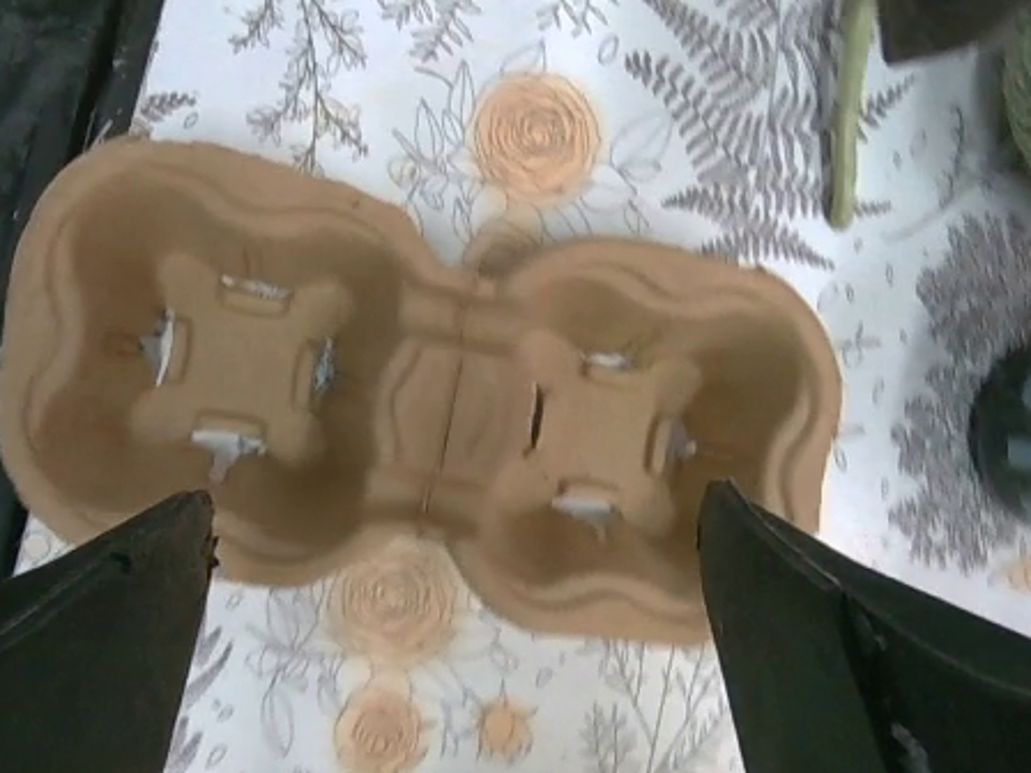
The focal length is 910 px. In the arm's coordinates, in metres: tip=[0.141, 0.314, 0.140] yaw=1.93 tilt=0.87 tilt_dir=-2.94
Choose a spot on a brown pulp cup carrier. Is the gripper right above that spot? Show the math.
Brown pulp cup carrier: pixel (240, 327)
Spot straight below the gripper: (400, 463)
Error right in the picture ≈ -0.042 m
Error up in the picture ≈ 0.035 m
Picture right, in the arm's axes = (cos(yaw), sin(yaw)) = (cos(1.93), sin(1.93)) = (-0.352, 0.936)
Picture up, in the arm's axes = (-sin(yaw), cos(yaw)) = (-0.936, -0.352)
Move = error right * picture right + error up * picture up = -0.042 * (-0.352, 0.936) + 0.035 * (-0.936, -0.352) = (-0.018, -0.052) m
Goal = tip + move = (0.141, 0.314) + (-0.018, -0.052) = (0.123, 0.262) m
Distance to move = sqrt((-0.018)^2 + (-0.052)^2) = 0.055 m
Lined up (within 0.02 m)? 0.055 >= 0.02, so no
